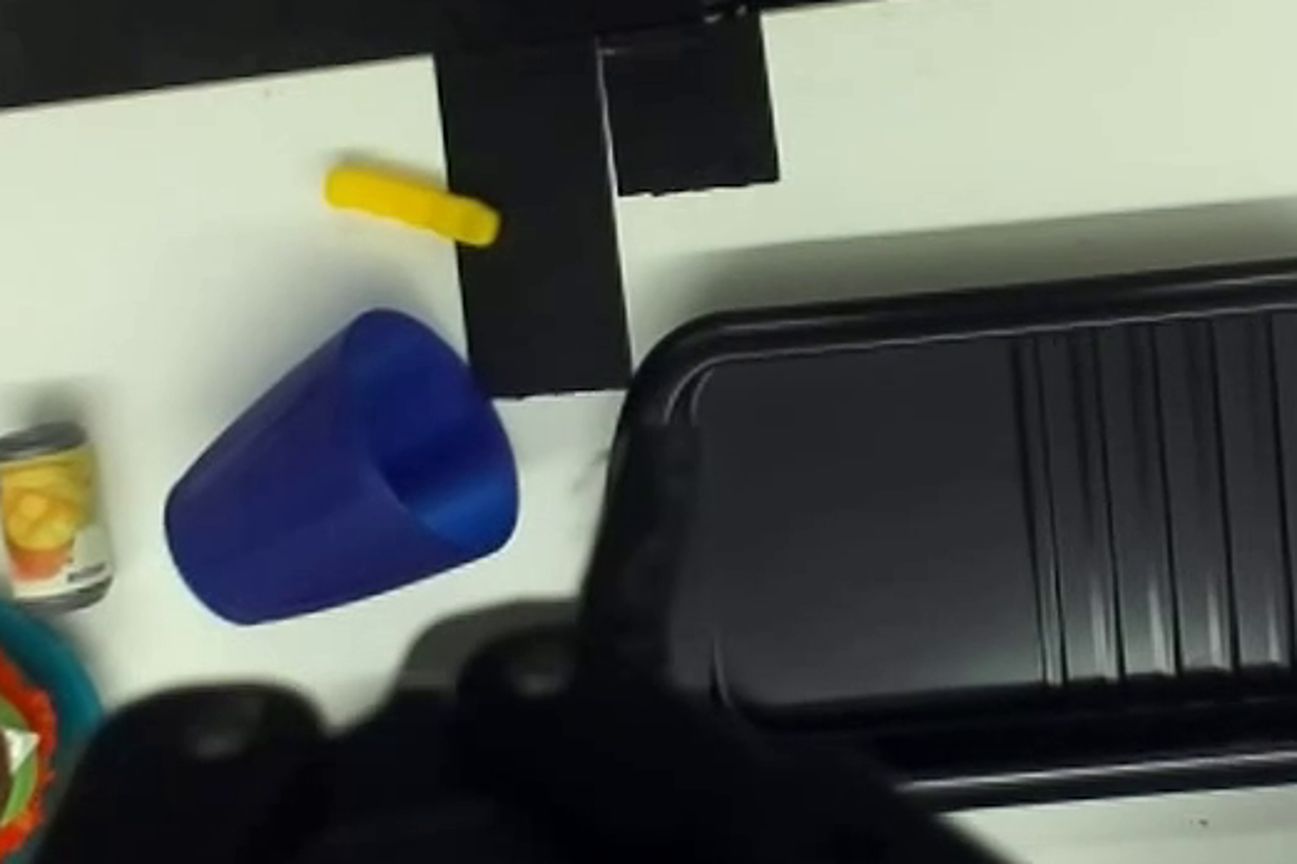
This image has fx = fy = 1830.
With columns numbered from the right edge, is the column shift that would bring the black baking pan at column 1049, row 536 to the centre negative or positive? positive
Suppose a robot drags the blue cup a little to the left. Relative to the image, is that toward the centre or away from the centre? away from the centre
